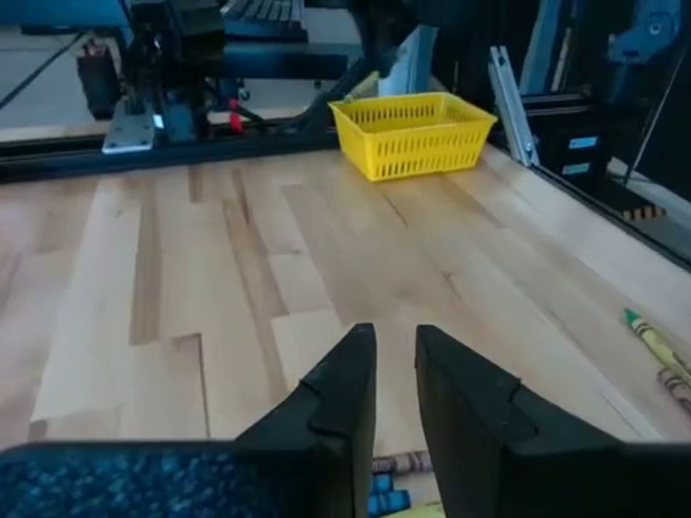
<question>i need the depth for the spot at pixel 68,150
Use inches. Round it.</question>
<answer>20 inches</answer>
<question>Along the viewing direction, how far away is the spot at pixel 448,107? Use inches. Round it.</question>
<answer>22 inches</answer>
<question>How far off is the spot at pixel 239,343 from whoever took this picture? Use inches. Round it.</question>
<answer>11 inches</answer>
